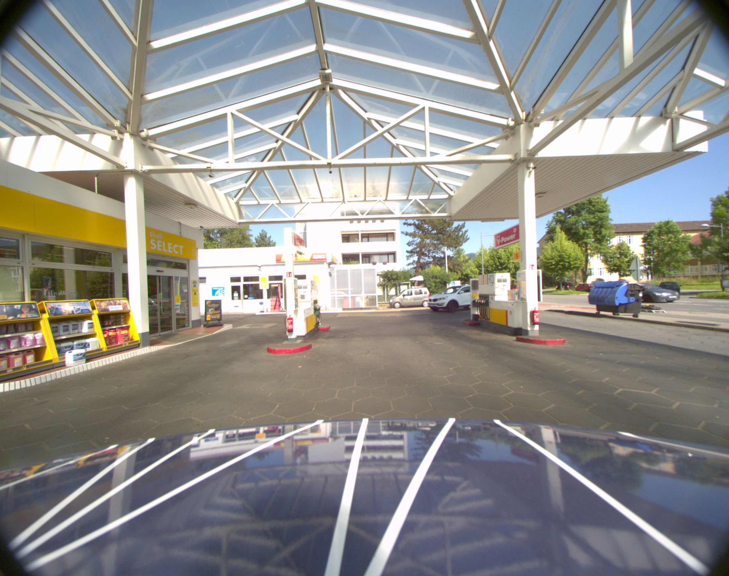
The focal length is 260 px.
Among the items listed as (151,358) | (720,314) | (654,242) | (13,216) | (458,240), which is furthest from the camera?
(654,242)

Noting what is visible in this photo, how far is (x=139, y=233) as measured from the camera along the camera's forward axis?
7157 millimetres

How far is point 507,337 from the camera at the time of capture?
7928mm

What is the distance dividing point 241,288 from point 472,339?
17049 millimetres

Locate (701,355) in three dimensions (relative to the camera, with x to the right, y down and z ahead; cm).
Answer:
(737, 141, 563)

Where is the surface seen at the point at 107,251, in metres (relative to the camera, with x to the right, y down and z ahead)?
(-7.00, -1.08, 6.94)

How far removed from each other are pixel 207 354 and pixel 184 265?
199 inches

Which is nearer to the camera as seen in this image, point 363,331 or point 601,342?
point 601,342

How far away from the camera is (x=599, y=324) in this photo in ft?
32.5

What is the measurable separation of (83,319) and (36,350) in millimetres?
1027

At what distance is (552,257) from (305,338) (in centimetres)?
3825

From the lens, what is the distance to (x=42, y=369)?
16.7 ft

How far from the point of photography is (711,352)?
576 centimetres

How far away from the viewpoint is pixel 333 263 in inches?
743

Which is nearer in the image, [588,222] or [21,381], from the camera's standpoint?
[21,381]

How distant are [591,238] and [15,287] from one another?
2815 inches

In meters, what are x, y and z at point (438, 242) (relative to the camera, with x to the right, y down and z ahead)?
(9.96, -6.71, 35.42)

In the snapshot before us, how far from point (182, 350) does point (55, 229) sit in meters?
4.09

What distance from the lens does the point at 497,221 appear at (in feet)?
42.9

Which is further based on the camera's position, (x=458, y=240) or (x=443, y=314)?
(x=458, y=240)

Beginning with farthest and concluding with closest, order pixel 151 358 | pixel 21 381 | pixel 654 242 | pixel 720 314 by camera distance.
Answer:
1. pixel 654 242
2. pixel 720 314
3. pixel 151 358
4. pixel 21 381

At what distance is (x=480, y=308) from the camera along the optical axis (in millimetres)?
9488

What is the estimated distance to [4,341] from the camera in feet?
15.6
